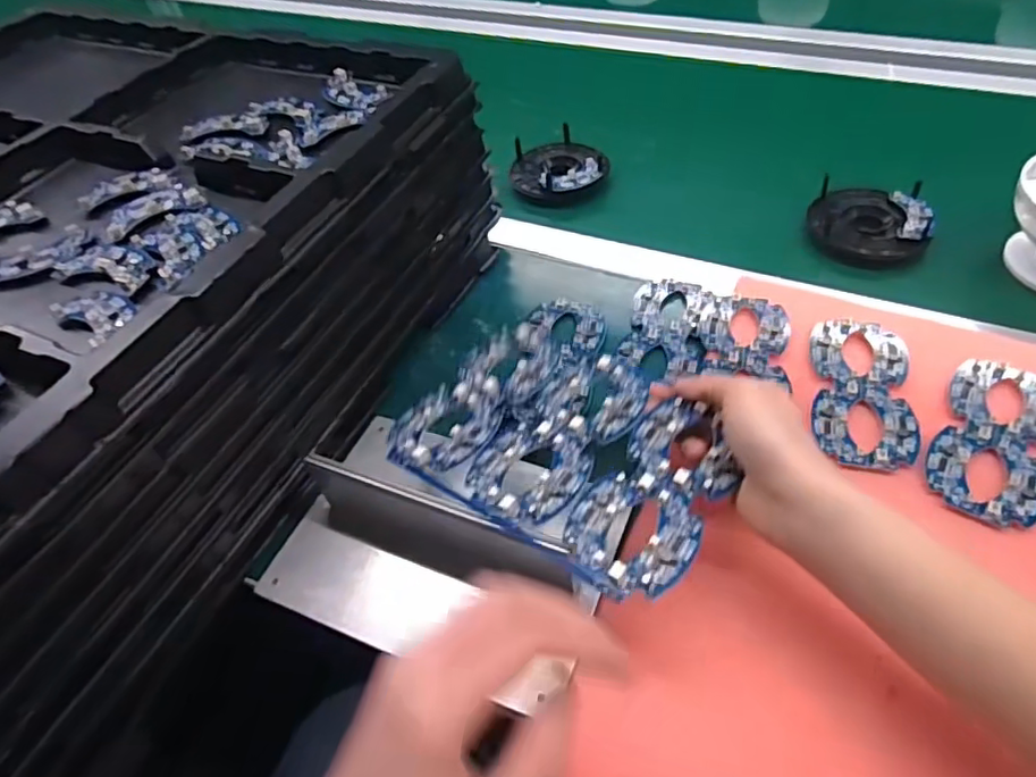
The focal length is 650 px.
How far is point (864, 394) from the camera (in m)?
0.457
